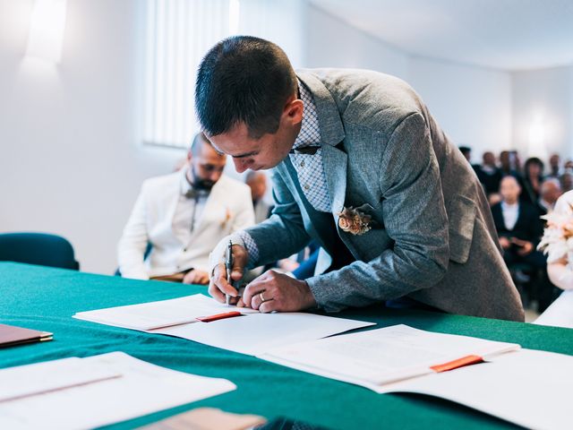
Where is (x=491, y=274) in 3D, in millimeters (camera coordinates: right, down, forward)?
(528, 153, 1646)

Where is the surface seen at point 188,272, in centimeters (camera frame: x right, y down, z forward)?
(-52, 30, 337)

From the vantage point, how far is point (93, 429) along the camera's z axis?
2.43 ft

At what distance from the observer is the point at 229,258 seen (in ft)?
5.40

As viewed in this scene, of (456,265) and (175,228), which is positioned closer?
(456,265)

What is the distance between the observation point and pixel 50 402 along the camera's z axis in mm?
818

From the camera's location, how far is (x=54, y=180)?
4.77m

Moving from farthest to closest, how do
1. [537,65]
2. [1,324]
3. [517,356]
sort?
[537,65], [1,324], [517,356]

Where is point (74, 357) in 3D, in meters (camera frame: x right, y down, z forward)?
(-0.35, 0.23, 1.04)

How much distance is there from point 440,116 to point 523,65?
2.11 m

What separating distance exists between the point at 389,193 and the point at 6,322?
2.89 feet

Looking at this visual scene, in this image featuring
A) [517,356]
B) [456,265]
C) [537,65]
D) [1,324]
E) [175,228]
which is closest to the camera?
[517,356]

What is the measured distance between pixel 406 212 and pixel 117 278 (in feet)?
3.37

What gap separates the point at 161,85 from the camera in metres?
5.80

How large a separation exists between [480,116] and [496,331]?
38.8 feet

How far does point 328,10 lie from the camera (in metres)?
8.38

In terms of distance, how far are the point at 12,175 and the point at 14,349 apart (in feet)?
12.0

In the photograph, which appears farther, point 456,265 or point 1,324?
point 456,265

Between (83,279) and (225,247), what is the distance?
1.81 feet

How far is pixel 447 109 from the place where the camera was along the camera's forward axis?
38.8 ft

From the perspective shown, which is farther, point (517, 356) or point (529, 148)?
point (529, 148)

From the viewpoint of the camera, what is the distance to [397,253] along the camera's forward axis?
1.46m

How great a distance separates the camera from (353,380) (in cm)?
92
